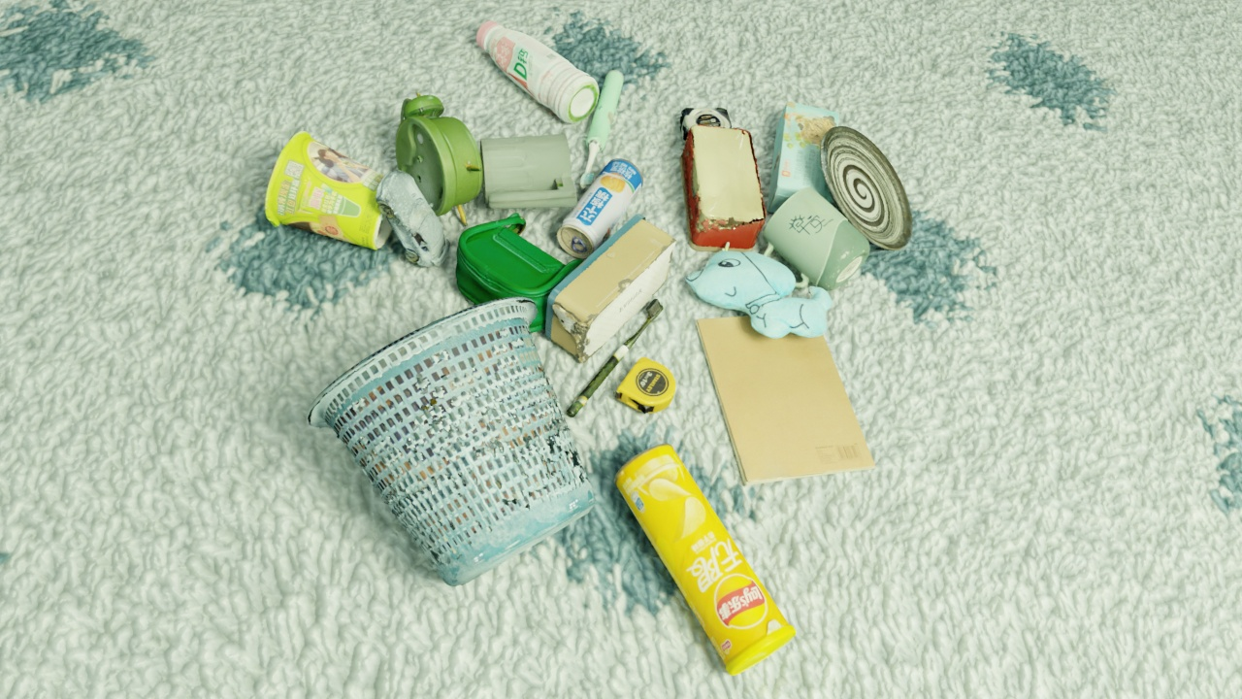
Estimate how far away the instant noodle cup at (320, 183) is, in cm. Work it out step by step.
Opposite edges: (265, 197), (391, 227)
True size across the line of sight ≈ 14.7 cm
Size in pixels = √((391 - 265)² + (227 - 197)²) = 130 px
Focal length ≈ 890 px
Distance from the camera = focal length × true size / size in pixels = 890 × 14.7 / 130 = 100.6 cm
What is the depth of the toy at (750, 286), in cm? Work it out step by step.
Opposite edges: (705, 262), (825, 332)
True size across the line of sight ≈ 16.1 cm
Size in pixels = √((825 - 705)² + (332 - 262)²) = 139 px
Distance from the camera = focal length × true size / size in pixels = 890 × 16.1 / 139 = 103.1 cm
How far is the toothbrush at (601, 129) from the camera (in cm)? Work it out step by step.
Opposite edges: (619, 71), (580, 186)
True size across the line of sight ≈ 16.1 cm
Size in pixels = √((619 - 580)² + (186 - 71)²) = 121 px
Distance from the camera = focal length × true size / size in pixels = 890 × 16.1 / 121 = 118.4 cm
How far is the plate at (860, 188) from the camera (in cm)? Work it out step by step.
Opposite edges: (829, 129), (901, 248)
True size across the line of sight ≈ 17.8 cm
Size in pixels = √((901 - 829)² + (248 - 129)²) = 139 px
Distance from the camera = focal length × true size / size in pixels = 890 × 17.8 / 139 = 114.0 cm
